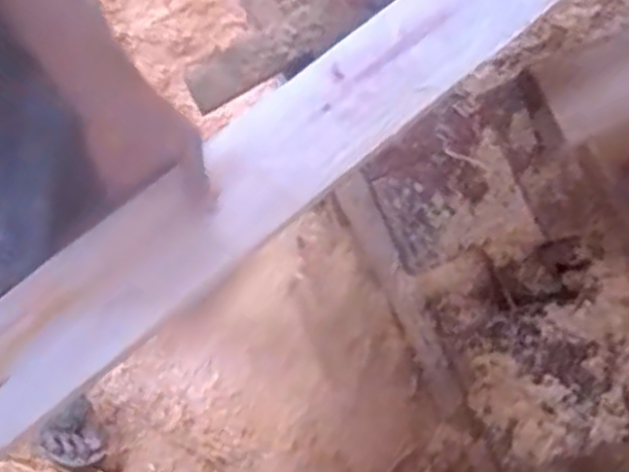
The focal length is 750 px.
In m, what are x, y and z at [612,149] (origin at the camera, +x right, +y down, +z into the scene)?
(0.287, -0.080, 0.799)

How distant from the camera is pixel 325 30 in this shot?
3.035 feet

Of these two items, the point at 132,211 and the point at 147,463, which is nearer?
the point at 132,211

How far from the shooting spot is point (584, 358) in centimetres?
77.2

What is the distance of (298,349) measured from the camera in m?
1.242

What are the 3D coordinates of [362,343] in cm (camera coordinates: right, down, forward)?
(5.5, 13.3, 92.3)

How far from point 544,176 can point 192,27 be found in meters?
0.860

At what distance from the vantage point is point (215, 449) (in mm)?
1174

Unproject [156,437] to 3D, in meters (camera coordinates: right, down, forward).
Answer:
(-0.260, 0.330, 1.173)

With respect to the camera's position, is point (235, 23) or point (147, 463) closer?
point (147, 463)

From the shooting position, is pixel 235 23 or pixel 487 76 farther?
pixel 235 23

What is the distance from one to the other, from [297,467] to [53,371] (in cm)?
67.9

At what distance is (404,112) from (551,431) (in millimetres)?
337

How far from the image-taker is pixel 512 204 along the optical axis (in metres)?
0.800

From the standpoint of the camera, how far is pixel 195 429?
46.73 inches

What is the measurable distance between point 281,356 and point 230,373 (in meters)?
0.090

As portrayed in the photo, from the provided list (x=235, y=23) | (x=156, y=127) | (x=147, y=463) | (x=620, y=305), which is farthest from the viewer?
(x=235, y=23)

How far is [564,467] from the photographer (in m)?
0.822

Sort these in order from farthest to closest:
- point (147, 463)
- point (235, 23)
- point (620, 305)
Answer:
point (235, 23) > point (147, 463) > point (620, 305)

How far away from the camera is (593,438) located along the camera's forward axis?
0.748 m

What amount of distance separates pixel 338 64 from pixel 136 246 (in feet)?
0.811

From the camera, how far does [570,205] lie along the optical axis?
2.652ft

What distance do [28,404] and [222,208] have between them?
0.733 feet
